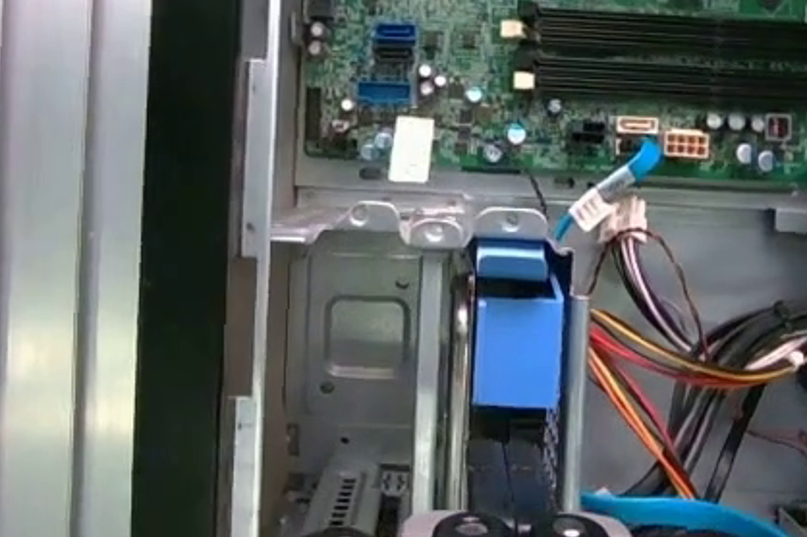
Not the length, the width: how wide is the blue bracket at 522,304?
about 22 mm
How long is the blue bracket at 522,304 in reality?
about 40 mm
